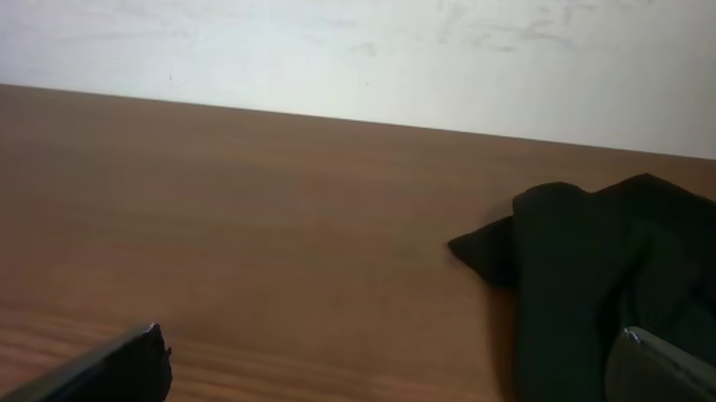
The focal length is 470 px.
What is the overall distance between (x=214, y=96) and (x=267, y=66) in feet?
0.30

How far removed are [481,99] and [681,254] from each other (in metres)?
0.31

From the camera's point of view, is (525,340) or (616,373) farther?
(525,340)

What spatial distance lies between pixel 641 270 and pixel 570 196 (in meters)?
0.10

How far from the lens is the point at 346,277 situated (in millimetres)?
373

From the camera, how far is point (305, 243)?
40.7 cm

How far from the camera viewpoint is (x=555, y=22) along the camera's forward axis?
0.53m

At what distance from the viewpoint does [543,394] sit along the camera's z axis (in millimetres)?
265

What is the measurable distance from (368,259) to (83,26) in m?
0.51

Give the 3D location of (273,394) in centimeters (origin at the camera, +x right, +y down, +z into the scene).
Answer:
(-4.9, 11.3, 28.5)

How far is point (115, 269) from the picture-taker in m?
0.37

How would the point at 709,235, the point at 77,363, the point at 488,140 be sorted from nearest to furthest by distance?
1. the point at 77,363
2. the point at 709,235
3. the point at 488,140

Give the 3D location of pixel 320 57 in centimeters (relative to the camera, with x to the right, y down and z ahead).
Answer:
(-4.8, -18.4, 59.7)

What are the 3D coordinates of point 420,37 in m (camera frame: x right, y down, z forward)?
(0.077, -0.202, 0.565)

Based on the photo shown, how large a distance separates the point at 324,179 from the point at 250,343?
21.9 centimetres

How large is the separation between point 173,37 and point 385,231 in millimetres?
400

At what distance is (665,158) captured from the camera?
0.58 metres

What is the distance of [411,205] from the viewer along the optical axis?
18.28 inches

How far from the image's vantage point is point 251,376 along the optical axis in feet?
0.97

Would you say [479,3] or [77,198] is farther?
[479,3]

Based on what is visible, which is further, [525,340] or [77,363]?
[525,340]

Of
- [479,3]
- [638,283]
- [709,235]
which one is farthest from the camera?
[479,3]

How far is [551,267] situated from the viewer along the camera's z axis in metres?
0.33
